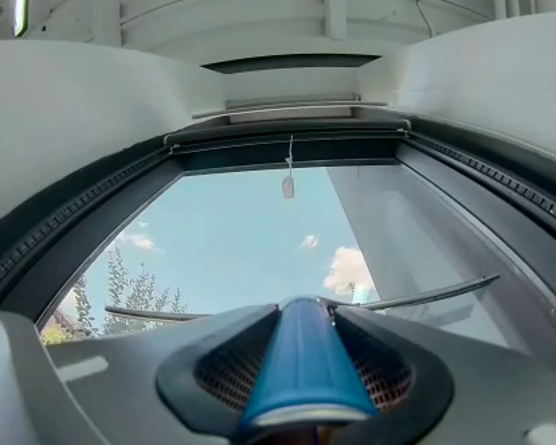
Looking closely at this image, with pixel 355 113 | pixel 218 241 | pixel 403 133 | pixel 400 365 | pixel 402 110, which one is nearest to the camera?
pixel 400 365

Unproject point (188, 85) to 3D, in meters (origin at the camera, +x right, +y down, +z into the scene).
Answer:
(-0.353, -0.505, 0.656)

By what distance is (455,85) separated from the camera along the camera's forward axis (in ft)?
0.960

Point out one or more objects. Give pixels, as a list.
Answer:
- blue handle (300, 367)
- blade (426, 299)

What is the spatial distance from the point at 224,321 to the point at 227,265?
0.220m

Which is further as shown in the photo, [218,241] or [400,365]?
[218,241]

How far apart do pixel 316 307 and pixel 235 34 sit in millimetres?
1708

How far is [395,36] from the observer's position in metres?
0.971

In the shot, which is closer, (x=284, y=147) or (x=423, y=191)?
(x=423, y=191)

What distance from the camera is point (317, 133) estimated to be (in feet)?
1.544

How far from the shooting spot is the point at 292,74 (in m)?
0.995

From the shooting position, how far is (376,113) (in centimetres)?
71.1

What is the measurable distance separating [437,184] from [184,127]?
78.7 cm

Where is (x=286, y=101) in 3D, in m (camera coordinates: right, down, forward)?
(0.034, -0.680, 1.034)

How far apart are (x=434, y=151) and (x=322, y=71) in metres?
0.964

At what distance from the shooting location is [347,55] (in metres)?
0.990

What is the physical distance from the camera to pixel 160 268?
30.7 centimetres

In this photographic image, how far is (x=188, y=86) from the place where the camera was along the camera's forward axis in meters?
0.656
